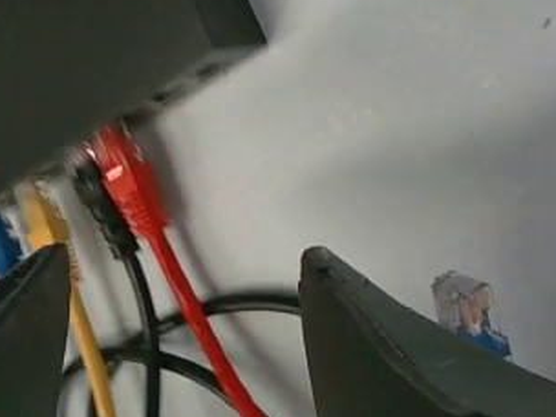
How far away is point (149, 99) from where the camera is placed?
0.193 meters

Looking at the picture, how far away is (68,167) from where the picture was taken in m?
0.228

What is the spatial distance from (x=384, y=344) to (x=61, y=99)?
0.476 feet

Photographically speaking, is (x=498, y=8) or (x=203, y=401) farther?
(x=203, y=401)

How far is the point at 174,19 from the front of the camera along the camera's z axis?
178 millimetres

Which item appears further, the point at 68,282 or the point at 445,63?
the point at 445,63

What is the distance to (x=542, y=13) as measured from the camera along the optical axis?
158 mm

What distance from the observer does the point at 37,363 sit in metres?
0.108

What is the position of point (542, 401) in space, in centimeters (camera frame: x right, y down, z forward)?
(2.6, 1.9, 7.5)

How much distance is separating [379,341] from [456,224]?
0.087m

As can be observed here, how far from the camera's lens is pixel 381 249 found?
0.621ft

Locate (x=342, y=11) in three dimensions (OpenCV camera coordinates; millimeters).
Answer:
(16, -49, 181)

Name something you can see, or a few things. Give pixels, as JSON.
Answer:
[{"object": "small blue-tailed plug", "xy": [470, 308]}]

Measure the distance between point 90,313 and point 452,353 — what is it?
0.189 metres

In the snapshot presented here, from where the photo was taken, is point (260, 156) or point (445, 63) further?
point (260, 156)

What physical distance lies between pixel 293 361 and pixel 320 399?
90 mm

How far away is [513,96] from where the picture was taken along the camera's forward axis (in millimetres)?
164

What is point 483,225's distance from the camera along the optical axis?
0.174 meters
